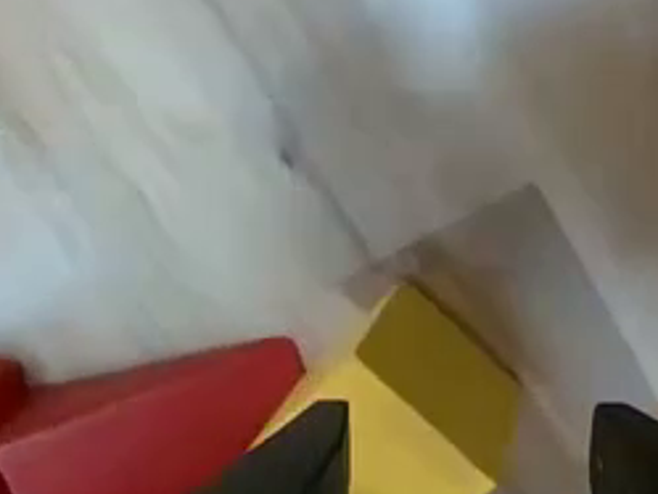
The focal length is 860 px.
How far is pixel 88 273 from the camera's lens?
0.174 meters

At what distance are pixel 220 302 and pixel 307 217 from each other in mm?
26

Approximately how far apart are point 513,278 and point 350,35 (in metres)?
0.049

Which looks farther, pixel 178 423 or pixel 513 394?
pixel 178 423

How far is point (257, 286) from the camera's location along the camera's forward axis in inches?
6.43

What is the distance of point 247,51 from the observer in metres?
0.146

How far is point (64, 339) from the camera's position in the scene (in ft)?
0.599

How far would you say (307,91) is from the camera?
0.478 feet

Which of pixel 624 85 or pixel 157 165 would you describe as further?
pixel 157 165

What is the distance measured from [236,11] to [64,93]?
3.8 cm

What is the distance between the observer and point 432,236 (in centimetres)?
14.9

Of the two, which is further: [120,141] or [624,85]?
[120,141]

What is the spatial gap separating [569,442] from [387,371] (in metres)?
0.049

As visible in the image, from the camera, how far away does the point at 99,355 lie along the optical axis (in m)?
0.182

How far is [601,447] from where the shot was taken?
0.322ft

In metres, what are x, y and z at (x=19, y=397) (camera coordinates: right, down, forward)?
(-0.066, 0.032, 0.186)

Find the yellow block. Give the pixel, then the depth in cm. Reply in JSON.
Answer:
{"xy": [405, 426], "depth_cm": 12.7}

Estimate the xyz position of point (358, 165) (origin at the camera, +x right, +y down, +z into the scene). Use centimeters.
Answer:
(0.5, -1.4, 14.8)
